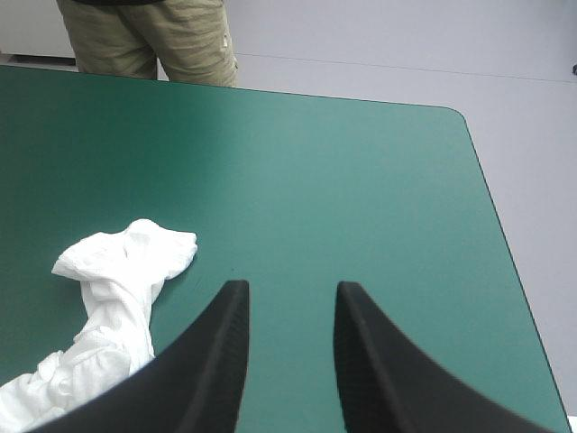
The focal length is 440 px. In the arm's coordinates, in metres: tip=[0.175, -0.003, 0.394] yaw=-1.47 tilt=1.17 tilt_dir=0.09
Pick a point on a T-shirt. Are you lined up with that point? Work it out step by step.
T-shirt: pixel (117, 270)
Where the gripper would land if lowered vertically: below the image
Error right in the image ≈ -0.169 m
Error up in the image ≈ 0.211 m
Image right, in the arm's axes = (cos(yaw), sin(yaw)) = (cos(-1.47), sin(-1.47)) = (0.101, -0.995)
Image up, in the arm's axes = (-sin(yaw), cos(yaw)) = (0.995, 0.101)
Move = error right · image right + error up · image up = -0.169 · (0.101, -0.995) + 0.211 · (0.995, 0.101) = (0.193, 0.189) m
New position = tip + move = (0.175, -0.003) + (0.193, 0.189) = (0.368, 0.186) m
Length of the move = √(0.193² + 0.189²) = 0.270 m
Lined up (within 0.02 m)? 0.270 ≥ 0.02, so no
